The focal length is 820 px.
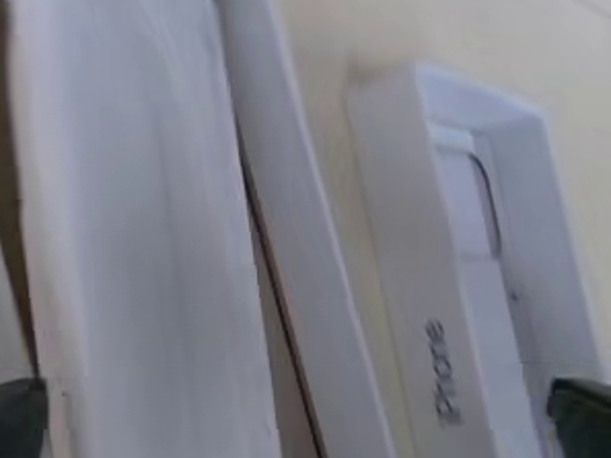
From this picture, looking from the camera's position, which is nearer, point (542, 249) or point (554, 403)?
point (554, 403)

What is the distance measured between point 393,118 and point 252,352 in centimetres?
11.8

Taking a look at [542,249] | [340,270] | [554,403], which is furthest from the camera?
[542,249]

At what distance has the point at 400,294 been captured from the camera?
260mm

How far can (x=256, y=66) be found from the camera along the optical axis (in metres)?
0.210

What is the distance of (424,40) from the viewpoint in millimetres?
334

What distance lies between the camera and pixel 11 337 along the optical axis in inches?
4.70

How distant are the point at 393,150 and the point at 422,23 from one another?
9.2 centimetres

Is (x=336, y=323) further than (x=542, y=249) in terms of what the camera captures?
No

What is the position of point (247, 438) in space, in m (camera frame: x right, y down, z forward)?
(-0.012, 0.043, 0.161)

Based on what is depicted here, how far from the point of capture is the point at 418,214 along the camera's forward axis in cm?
25.9

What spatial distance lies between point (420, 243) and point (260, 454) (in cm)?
11.2

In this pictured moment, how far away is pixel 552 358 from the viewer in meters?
0.331

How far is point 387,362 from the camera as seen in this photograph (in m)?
0.253

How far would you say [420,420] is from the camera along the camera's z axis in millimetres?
253

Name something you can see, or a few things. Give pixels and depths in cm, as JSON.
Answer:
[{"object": "lid", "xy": [472, 395], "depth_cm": 24.5}]

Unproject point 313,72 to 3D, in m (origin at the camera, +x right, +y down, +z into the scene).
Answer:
(0.002, -0.048, 0.260)

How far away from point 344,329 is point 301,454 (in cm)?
3.4
